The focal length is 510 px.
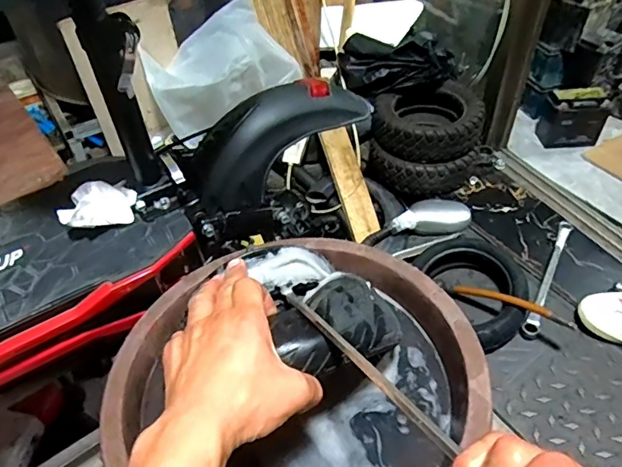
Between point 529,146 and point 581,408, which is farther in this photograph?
point 529,146

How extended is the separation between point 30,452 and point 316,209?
722 millimetres

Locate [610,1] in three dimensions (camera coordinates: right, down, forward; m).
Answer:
(0.732, -0.567, 1.237)

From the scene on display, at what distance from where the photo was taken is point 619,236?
1.084m

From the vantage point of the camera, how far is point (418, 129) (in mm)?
1099

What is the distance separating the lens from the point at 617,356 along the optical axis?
900 millimetres

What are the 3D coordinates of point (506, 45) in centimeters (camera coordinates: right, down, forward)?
(44.5, -42.8, 114.8)

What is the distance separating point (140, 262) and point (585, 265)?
0.891 metres

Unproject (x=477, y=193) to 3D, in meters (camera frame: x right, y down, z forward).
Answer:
(0.399, -0.095, 1.208)

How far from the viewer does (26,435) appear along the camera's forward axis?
0.853 meters

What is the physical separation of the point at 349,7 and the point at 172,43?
1.557 feet

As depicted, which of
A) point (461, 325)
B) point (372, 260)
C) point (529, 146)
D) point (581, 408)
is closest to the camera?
point (461, 325)

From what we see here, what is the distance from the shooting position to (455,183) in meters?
1.181

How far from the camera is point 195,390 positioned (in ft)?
1.137

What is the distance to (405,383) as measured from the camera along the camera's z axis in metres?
0.539

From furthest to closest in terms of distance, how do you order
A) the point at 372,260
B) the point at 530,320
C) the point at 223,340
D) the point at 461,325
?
1. the point at 530,320
2. the point at 372,260
3. the point at 461,325
4. the point at 223,340

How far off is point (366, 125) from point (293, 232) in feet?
1.082

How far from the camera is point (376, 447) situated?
19.55 inches

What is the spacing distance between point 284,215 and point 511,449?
0.479 meters

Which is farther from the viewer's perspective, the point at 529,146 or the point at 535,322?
the point at 529,146

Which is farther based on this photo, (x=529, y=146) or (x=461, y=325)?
(x=529, y=146)

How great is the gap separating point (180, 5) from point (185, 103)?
0.777 ft

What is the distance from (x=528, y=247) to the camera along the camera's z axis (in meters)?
1.070
